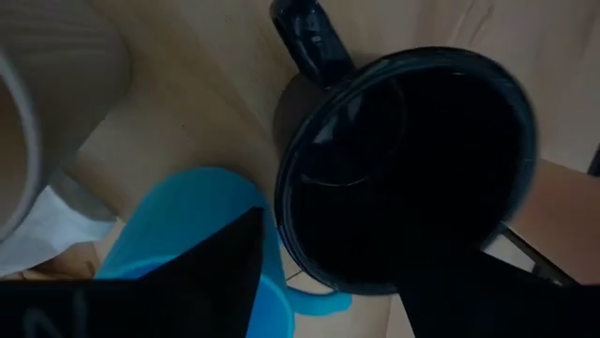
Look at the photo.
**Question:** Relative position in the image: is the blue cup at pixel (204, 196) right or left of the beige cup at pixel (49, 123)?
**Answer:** Right.

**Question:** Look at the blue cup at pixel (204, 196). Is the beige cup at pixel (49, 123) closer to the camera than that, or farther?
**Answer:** Closer.

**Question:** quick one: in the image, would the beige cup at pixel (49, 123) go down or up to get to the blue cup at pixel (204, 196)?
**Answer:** Down.

